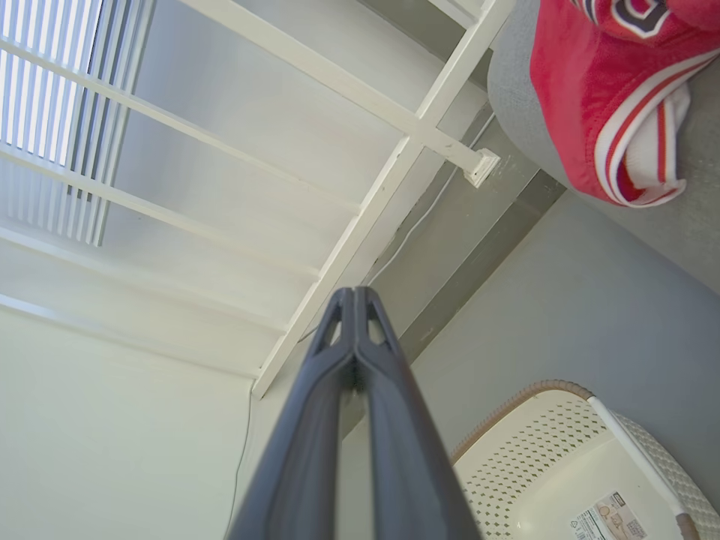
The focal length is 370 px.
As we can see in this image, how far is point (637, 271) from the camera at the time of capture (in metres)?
0.509

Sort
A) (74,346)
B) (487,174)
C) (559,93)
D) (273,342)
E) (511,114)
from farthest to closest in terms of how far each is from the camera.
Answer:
(273,342)
(74,346)
(487,174)
(511,114)
(559,93)

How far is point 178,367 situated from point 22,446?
387mm

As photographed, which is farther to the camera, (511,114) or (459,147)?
(459,147)

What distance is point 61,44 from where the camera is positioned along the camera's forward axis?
65.2cm

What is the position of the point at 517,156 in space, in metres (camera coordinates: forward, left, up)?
(0.700, -0.298, 0.214)

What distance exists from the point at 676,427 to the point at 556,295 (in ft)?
0.792

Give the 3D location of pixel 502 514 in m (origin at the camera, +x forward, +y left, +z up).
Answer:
(0.500, -0.194, -0.334)

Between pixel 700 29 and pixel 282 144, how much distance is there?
35.06 inches

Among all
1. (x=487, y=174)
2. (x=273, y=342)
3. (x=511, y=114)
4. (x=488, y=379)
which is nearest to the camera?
(x=511, y=114)

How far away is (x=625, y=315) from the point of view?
50.2 centimetres

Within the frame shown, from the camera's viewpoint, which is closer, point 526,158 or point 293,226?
point 526,158

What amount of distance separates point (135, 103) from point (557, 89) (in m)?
0.680

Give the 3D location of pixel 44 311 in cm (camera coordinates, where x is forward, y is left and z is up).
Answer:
(86.0, 79.2, -10.5)

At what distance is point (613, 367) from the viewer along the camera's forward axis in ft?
1.608

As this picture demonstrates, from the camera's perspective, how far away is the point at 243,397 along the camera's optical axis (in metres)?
1.056

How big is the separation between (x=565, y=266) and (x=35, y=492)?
124.9 centimetres

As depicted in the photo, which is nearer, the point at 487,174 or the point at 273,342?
the point at 487,174

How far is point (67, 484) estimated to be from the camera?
2.737 ft

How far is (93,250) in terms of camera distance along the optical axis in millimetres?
950

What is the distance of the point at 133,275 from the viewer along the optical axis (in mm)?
1007

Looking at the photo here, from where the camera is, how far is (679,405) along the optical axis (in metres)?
0.414

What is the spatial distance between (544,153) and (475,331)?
1.467 feet
